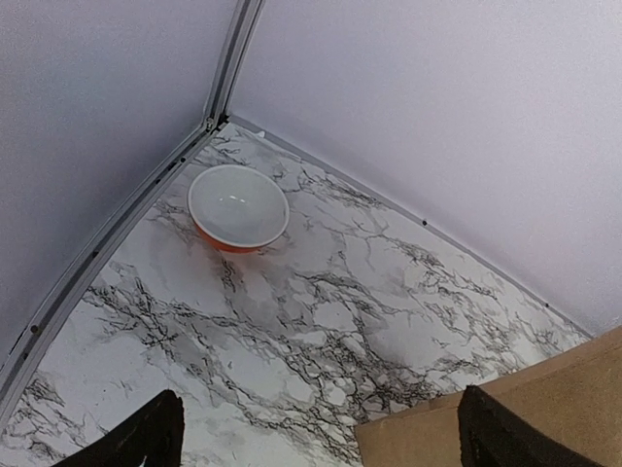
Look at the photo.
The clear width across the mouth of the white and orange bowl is 10.8 centimeters.
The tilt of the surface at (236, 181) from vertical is 42°.
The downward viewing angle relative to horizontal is 47°.
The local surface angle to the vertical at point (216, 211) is 58°.
